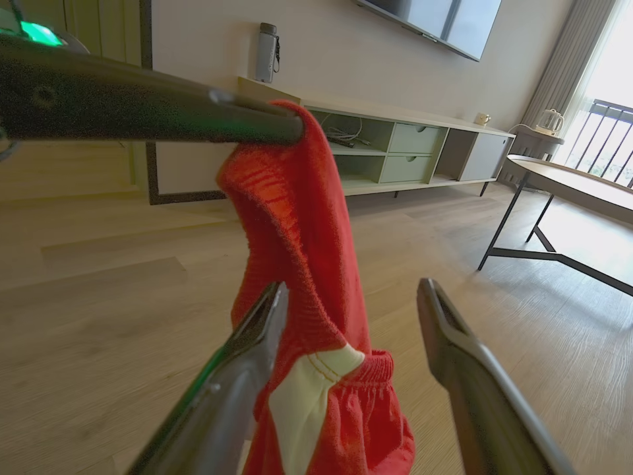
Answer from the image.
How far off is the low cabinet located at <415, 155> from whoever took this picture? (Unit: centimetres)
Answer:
around 166.6 cm
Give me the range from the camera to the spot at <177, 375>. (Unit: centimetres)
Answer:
around 70.8 cm
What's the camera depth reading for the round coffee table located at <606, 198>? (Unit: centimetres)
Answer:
around 99.8 cm
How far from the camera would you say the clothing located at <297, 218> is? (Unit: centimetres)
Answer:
around 11.7 cm
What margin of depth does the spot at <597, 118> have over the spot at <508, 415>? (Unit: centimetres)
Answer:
around 277.5 cm
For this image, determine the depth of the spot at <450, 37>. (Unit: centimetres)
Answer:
around 183.0 cm
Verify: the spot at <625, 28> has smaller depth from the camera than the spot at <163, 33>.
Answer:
no
